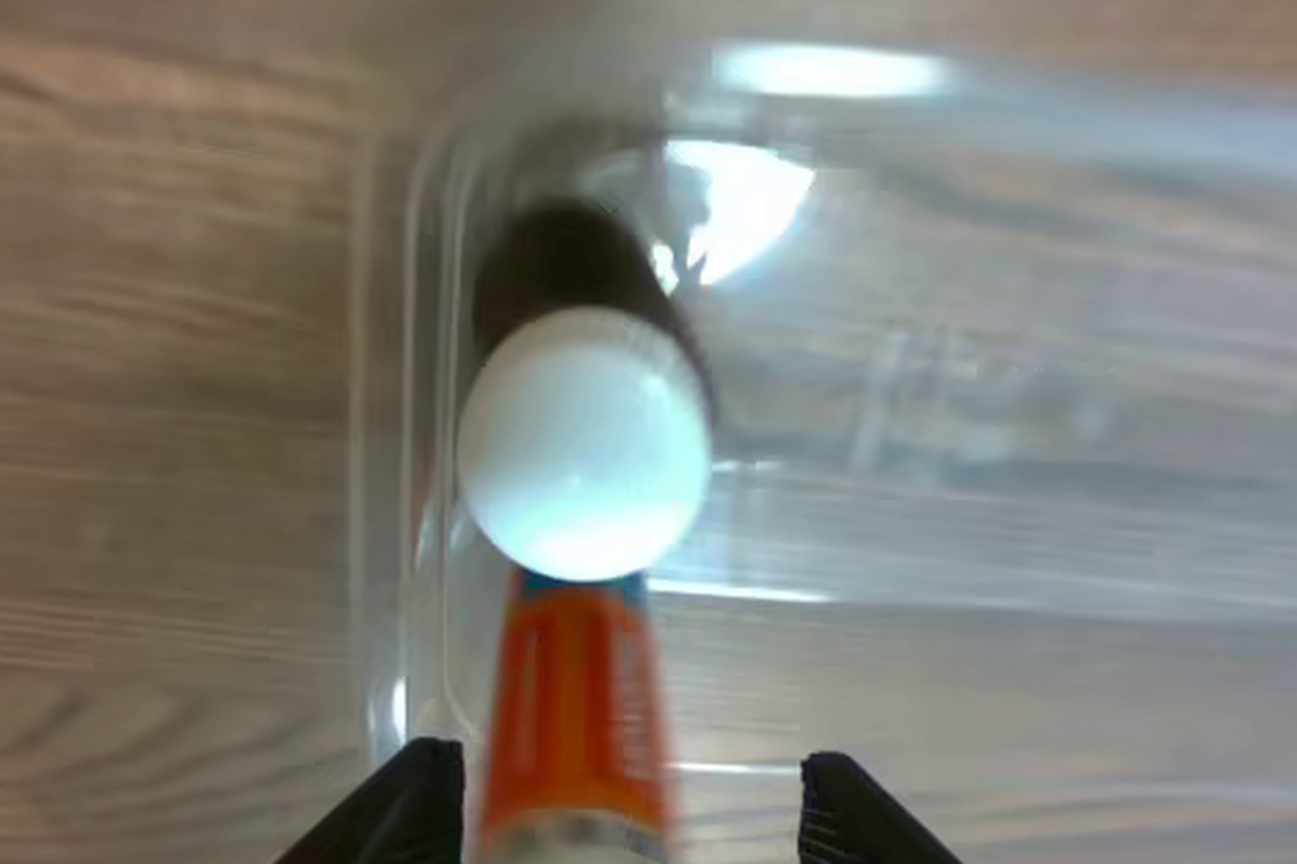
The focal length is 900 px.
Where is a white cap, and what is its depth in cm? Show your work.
Position in the image: (583, 429)
Endpoints: (459, 444), (710, 444)
Size in pixels = 710 - 459 = 251 px
Actual size ≈ 2.9 cm
Depth = focal length · actual size / size in pixels = 900 · 2.9 / 251 = 10.4 cm
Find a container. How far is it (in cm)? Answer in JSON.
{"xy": [1085, 564], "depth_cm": 24.1}
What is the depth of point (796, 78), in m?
0.20
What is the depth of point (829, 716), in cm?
25.4
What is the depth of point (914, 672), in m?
0.25
